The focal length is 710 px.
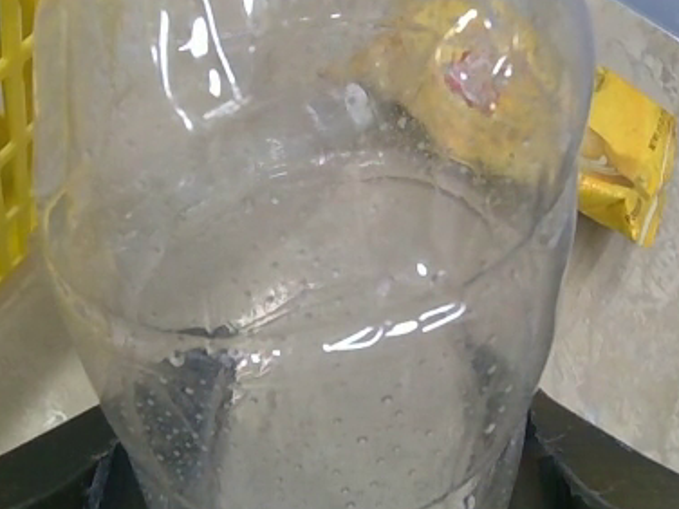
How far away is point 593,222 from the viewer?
1.595 ft

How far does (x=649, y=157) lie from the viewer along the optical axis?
0.487 metres

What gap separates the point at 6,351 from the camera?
361mm

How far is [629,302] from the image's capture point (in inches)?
18.21

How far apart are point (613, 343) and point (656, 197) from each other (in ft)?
0.351

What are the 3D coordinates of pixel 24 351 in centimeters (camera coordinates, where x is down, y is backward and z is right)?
(4.8, -36.3, -15.7)

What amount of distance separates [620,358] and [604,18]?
314 millimetres

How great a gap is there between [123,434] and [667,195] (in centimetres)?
50.7

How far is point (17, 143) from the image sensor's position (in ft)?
0.925

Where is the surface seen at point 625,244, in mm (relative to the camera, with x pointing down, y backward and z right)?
(-7, -484, 202)

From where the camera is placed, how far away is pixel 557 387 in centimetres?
42.2

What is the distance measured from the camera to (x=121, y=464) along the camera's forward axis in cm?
9.0

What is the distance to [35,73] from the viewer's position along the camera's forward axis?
26.0 centimetres

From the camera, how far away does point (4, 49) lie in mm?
235

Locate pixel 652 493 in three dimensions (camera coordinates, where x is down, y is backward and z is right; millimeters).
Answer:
(25, -71, 33)
